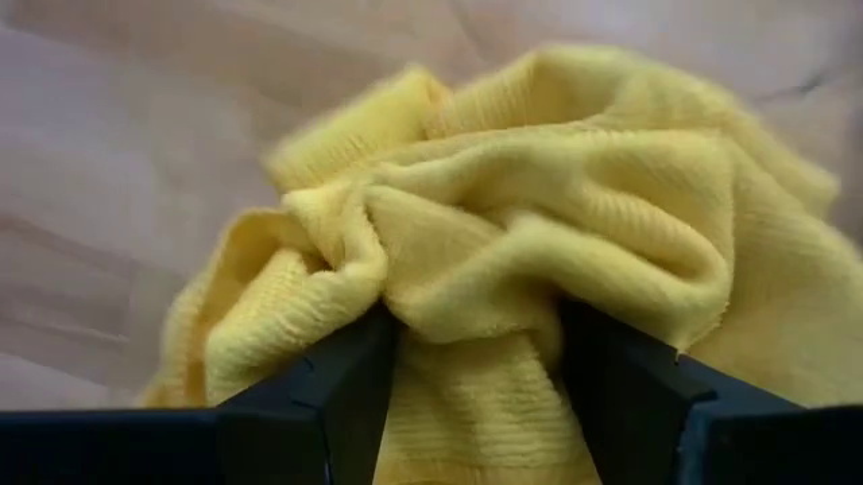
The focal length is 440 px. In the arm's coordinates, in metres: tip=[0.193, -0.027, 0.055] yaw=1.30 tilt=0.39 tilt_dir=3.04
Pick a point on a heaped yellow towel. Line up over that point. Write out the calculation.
Heaped yellow towel: at (513, 243)
Spot straight below the gripper: (481, 318)
Error right in the picture: about 0.005 m
Error up in the picture: about 0.018 m
Picture right, in the arm's axes = (cos(yaw), sin(yaw)) = (cos(1.30), sin(1.30)) = (0.267, 0.964)
Picture up, in the arm's axes = (-sin(yaw), cos(yaw)) = (-0.964, 0.267)
Move = error right * picture right + error up * picture up = 0.005 * (0.267, 0.964) + 0.018 * (-0.964, 0.267) = (-0.016, 0.010) m
Goal = tip + move = (0.193, -0.027) + (-0.016, 0.010) = (0.177, -0.017) m
Distance to move = sqrt((-0.016)^2 + 0.010^2) = 0.019 m
Lined up before moving (within 0.02 m)? 0.019 < 0.02, so yes
